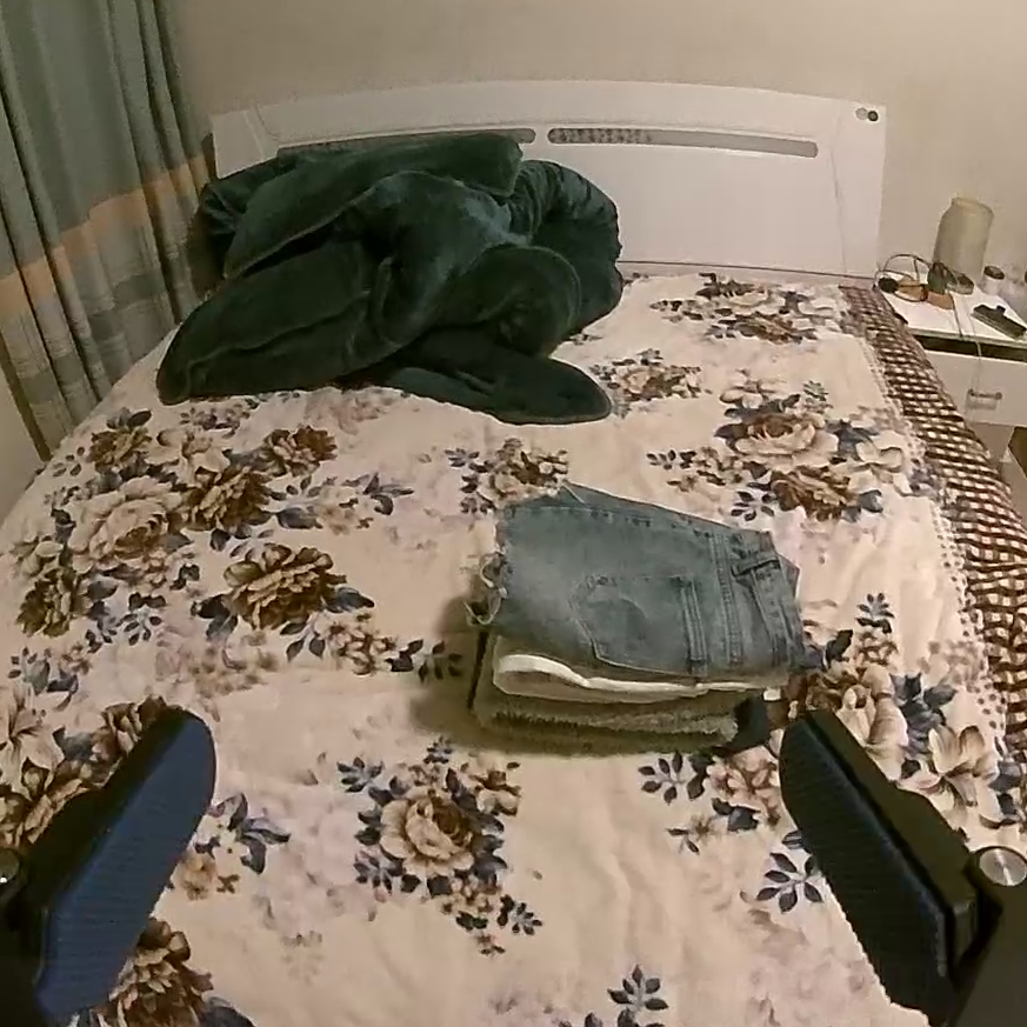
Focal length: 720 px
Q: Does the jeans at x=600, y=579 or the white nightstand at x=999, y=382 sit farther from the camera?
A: the white nightstand
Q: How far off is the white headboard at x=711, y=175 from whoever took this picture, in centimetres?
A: 173.5 centimetres
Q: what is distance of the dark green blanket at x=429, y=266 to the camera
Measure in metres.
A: 1.272 metres
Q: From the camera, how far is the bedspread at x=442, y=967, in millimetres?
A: 613 millimetres
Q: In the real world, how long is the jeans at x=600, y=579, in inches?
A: 12.8 inches
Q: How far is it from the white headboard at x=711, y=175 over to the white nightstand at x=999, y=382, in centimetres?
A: 97.0 centimetres
